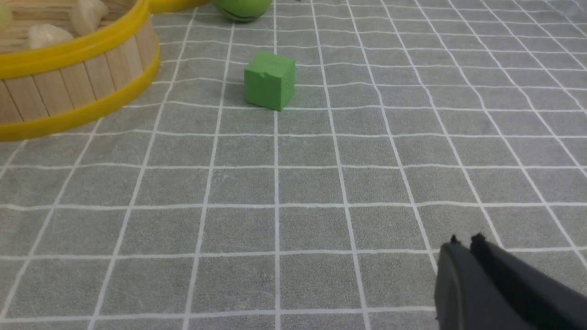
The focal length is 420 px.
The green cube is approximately 0.05 m in width.
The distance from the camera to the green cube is 0.35 m.
